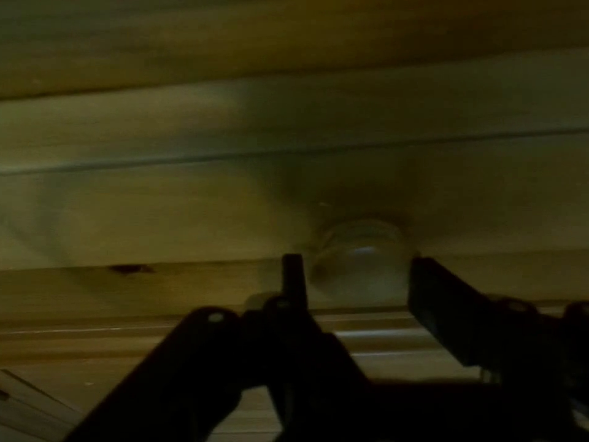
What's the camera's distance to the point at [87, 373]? 31cm.
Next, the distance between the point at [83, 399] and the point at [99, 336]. 16cm.
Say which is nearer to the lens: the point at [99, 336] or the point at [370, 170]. The point at [370, 170].
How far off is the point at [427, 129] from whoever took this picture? 13cm.
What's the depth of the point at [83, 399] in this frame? 37cm.
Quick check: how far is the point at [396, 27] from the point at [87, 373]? 30cm.
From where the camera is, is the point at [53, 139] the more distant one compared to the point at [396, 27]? Yep.
